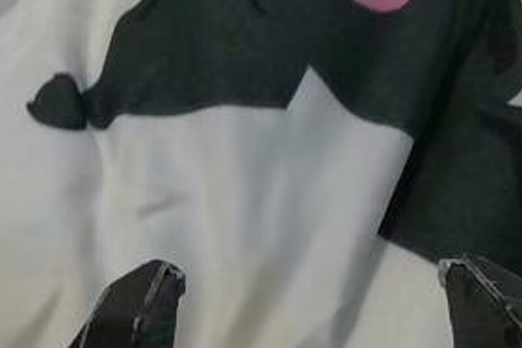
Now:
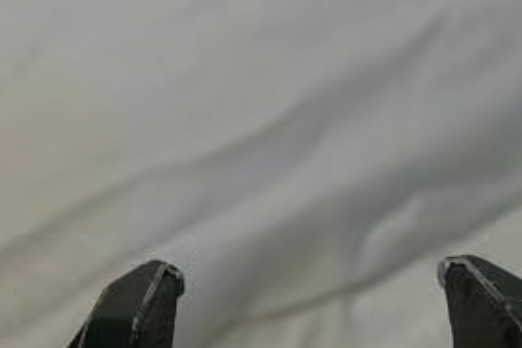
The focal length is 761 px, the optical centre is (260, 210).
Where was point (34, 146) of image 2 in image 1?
out of view
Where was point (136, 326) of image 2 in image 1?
on the gripper
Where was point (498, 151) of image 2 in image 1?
out of view
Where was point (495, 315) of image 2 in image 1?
on the gripper
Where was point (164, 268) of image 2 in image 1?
on the gripper
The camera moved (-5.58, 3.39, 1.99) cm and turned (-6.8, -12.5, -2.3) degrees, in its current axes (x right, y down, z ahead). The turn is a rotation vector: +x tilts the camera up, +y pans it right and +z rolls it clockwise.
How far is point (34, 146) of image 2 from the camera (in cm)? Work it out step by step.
Match in image 1: out of view, so can't triangulate
Estimated depth ≈ 18.2 cm
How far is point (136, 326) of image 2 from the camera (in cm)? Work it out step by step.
Match in image 1: it moves with the camera, so can't triangulate
Estimated depth ≈ 8.7 cm
